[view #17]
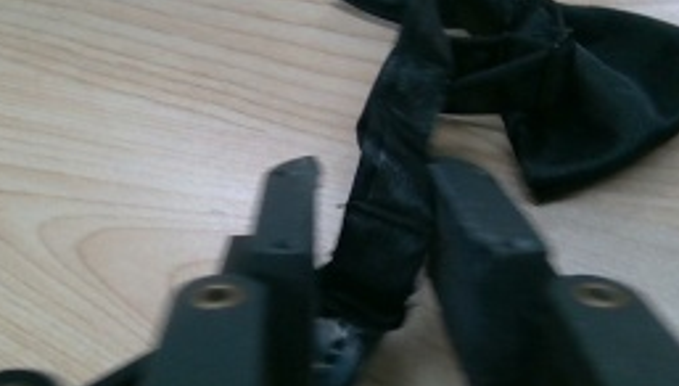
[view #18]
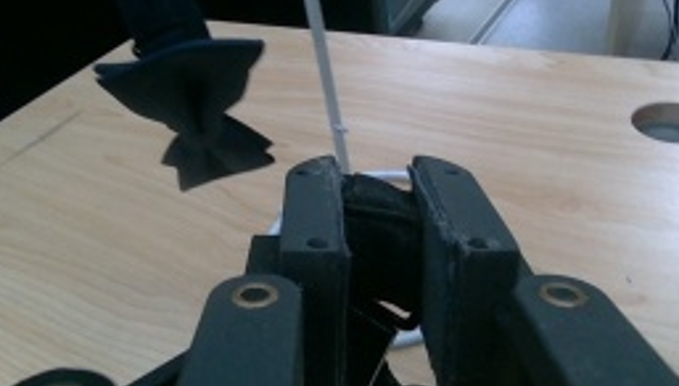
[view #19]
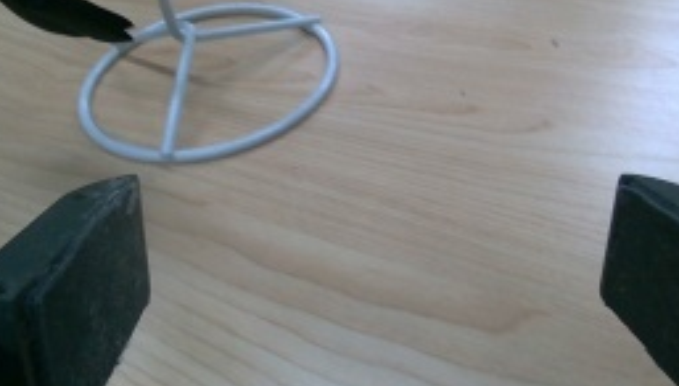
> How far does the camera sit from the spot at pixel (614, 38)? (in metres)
0.291 m
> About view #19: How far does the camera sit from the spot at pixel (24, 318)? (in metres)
0.063 m
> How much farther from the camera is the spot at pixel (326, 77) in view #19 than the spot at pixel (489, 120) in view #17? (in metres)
0.145 m
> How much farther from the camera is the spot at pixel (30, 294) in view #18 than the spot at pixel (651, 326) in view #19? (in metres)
0.265 m
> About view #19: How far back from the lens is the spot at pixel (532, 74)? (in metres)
0.276 m
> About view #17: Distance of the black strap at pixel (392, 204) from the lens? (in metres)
0.088 m
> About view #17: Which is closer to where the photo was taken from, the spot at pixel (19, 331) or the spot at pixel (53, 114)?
the spot at pixel (19, 331)
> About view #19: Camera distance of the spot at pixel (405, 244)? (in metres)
0.215 m
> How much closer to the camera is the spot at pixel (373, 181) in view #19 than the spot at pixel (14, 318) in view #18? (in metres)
0.100 m
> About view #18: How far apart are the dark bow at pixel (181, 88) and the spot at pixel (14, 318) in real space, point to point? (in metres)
0.229 m
